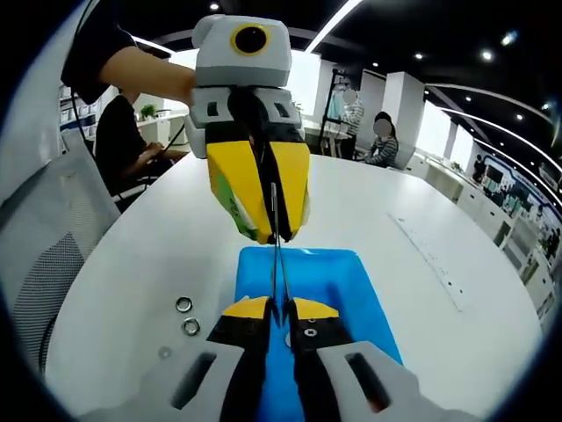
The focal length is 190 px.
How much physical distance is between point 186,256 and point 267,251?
0.117m

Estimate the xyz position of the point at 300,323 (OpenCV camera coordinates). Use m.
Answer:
(0.009, 0.053, 0.080)

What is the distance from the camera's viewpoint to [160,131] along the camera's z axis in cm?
259.6

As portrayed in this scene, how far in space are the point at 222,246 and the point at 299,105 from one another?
11.179 ft

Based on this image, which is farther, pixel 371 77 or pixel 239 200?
pixel 371 77

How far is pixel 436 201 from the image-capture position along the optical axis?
1.853ft

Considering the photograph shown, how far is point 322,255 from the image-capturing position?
18.4 cm

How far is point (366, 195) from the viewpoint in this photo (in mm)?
466

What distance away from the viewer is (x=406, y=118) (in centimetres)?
303.6

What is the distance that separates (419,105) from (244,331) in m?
4.934

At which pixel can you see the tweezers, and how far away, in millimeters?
(274, 234), 70 millimeters

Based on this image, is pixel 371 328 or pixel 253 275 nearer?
pixel 371 328

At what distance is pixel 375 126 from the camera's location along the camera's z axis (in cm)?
187.1

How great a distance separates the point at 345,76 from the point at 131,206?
6.674 feet

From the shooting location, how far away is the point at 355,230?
316 mm

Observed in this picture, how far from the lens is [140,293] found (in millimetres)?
150

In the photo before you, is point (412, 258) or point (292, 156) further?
point (412, 258)

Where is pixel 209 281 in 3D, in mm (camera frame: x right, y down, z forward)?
(-82, 76, 190)
